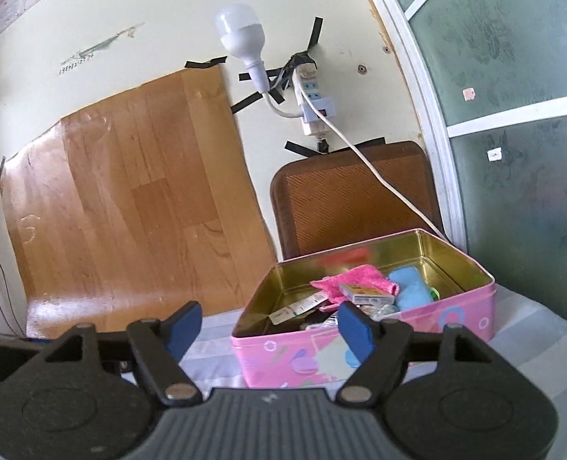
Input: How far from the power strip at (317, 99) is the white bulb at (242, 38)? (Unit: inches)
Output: Approx. 6.2 in.
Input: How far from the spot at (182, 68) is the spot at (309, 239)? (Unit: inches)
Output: Approx. 16.6 in.
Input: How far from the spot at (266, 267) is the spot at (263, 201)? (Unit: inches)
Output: Approx. 4.6 in.
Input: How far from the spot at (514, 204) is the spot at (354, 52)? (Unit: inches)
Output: Approx. 15.7 in.
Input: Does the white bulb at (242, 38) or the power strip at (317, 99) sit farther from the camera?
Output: The power strip.
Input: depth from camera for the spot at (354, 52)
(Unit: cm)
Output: Approx. 48.7 cm.
